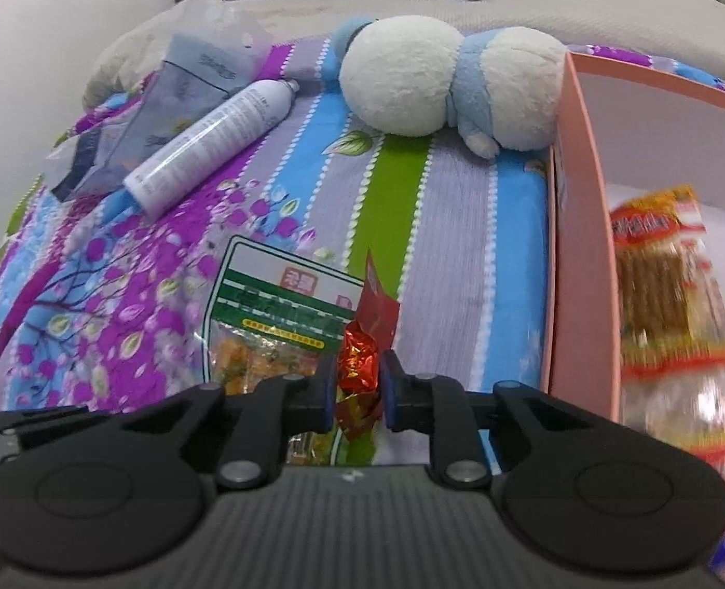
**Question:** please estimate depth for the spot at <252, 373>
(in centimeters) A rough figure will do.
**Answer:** 21 centimeters.

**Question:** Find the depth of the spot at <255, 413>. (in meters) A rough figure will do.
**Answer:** 0.08 meters.

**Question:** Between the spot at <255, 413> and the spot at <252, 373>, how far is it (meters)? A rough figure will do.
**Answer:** 0.14 meters.

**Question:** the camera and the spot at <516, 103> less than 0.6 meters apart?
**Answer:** Yep.

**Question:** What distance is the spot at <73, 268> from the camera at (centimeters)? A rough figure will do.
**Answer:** 31 centimeters.

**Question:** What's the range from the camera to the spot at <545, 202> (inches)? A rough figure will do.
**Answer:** 11 inches.

